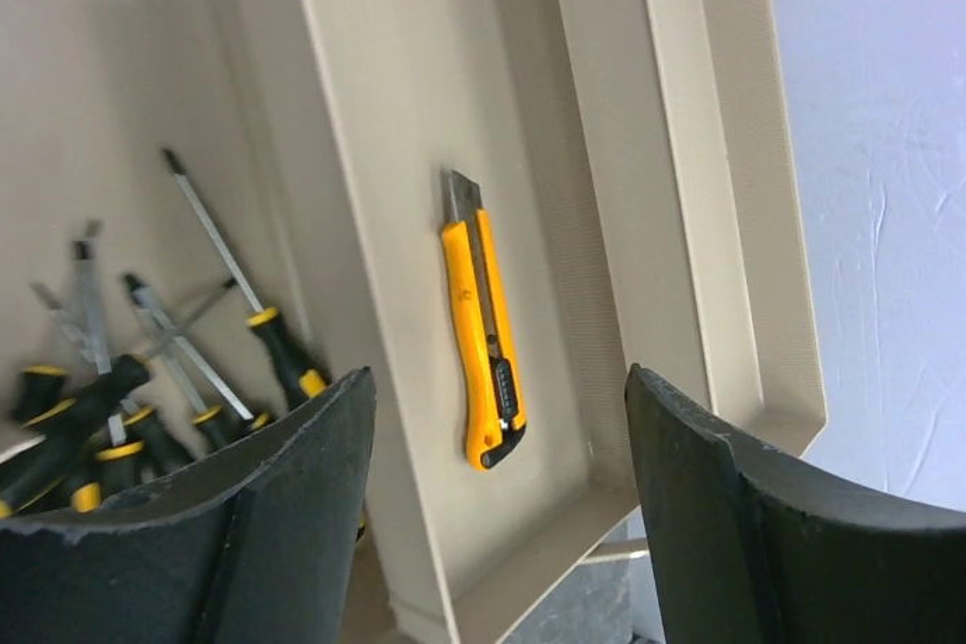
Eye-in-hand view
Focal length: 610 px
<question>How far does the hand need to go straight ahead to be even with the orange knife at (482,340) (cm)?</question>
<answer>About 9.5 centimetres, forward only.</answer>
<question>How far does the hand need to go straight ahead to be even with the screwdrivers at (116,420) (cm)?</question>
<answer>About 6.3 centimetres, forward only.</answer>
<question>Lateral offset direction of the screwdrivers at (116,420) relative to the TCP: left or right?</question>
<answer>I'd say left.</answer>
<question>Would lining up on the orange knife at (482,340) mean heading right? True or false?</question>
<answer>false</answer>
